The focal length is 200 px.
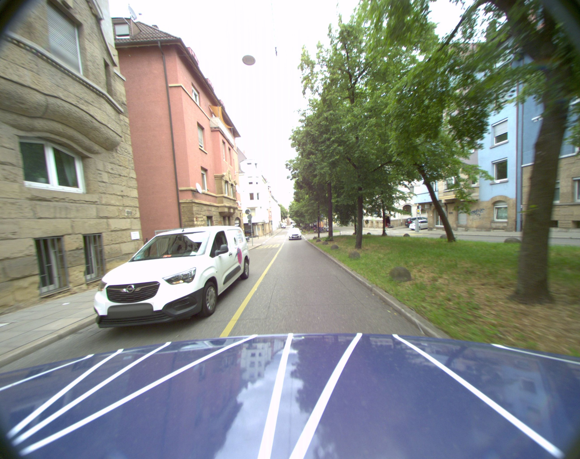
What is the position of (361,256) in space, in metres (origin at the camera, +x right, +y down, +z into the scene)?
(3.29, 1.15, 9.55)

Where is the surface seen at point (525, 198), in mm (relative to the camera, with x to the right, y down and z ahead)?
(18444, -2616, 16048)

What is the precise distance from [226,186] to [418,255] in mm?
16977

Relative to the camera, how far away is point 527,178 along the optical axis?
15.8m

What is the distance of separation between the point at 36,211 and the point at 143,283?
15.3 ft

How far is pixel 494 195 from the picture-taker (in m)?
18.4

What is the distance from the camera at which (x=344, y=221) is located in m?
19.6

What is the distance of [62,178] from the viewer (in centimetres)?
716

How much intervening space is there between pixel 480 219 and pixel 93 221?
1117 inches

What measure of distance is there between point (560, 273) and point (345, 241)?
39.0ft

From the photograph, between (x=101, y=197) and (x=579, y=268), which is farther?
(x=101, y=197)

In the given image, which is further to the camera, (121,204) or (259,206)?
(259,206)

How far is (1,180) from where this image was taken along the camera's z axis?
4.60m

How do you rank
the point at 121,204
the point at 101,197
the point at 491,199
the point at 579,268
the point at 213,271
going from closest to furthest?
the point at 213,271
the point at 579,268
the point at 101,197
the point at 121,204
the point at 491,199

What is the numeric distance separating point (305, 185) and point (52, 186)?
50.3 ft

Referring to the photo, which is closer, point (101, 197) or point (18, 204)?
point (18, 204)

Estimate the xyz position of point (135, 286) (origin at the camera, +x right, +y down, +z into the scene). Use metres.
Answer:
(-2.47, 0.87, 3.23)

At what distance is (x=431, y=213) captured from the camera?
26969 millimetres

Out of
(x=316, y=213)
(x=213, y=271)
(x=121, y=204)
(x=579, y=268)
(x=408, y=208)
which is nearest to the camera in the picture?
(x=213, y=271)

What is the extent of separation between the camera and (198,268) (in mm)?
3827

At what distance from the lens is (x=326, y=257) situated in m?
11.1

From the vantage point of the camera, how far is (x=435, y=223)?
26618 mm

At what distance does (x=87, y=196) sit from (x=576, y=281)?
12.6m
